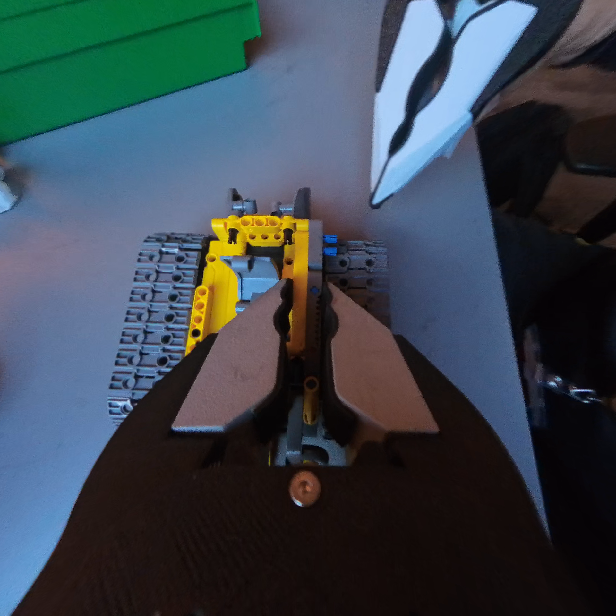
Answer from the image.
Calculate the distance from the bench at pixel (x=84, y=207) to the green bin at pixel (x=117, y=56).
Around 13.6cm
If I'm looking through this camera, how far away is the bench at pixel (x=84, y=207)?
Around 23.0cm
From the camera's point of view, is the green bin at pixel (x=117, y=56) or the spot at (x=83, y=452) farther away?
The green bin at pixel (x=117, y=56)
